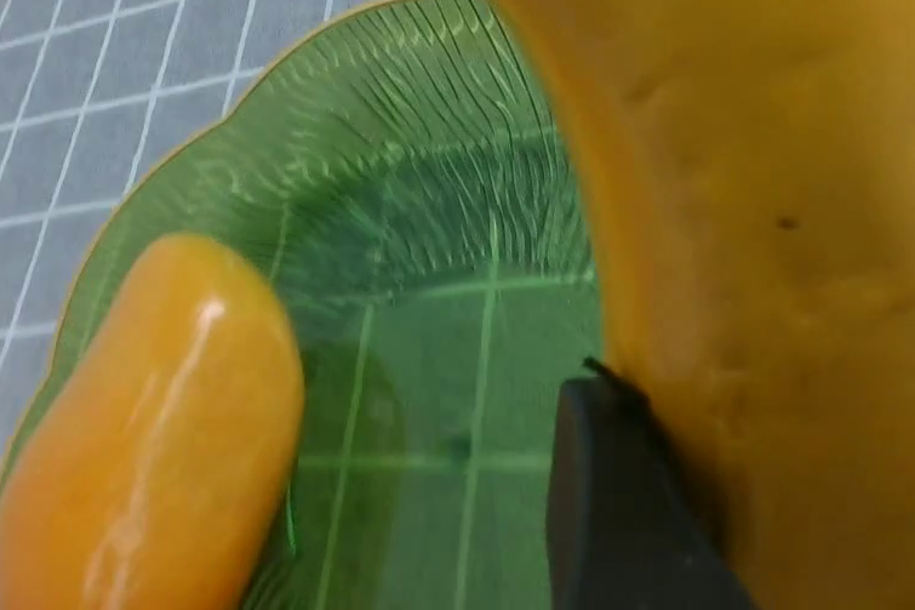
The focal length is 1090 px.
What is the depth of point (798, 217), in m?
0.08
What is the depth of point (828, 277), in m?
0.08
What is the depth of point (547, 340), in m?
0.30
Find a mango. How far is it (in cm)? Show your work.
Pixel: (149, 427)
Edges: (52, 402), (276, 508)
Span in the image = √((276 - 52)² + (508 - 402)²) = 248 px
Actual span ≈ 6.8 cm
Depth = focal length × actual span / span in the image = 1090 × 6.8 / 248 = 29.9 cm
